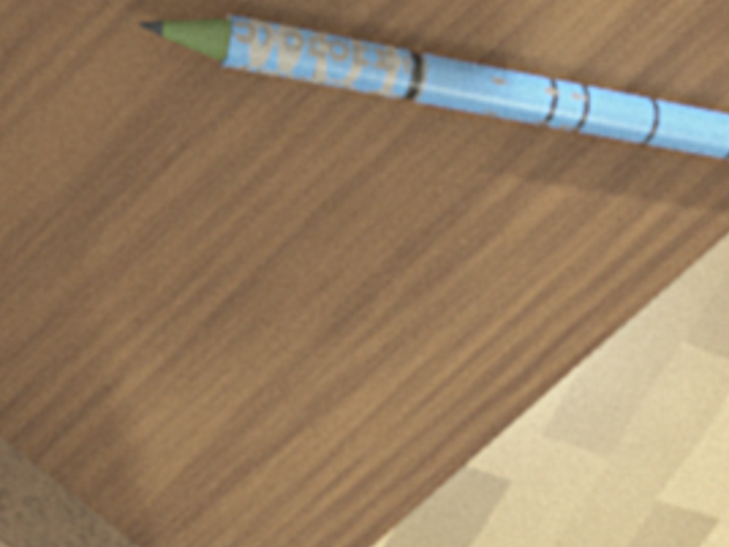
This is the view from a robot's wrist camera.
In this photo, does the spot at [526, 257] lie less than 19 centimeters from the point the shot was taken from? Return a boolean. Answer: False
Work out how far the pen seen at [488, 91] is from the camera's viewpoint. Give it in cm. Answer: 23.5 centimeters
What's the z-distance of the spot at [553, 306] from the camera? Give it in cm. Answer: 27.0 centimeters
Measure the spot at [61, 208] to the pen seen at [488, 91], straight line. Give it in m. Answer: 0.078 meters
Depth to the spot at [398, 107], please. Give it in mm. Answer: 242 millimeters
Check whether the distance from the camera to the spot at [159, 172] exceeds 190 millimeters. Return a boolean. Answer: True
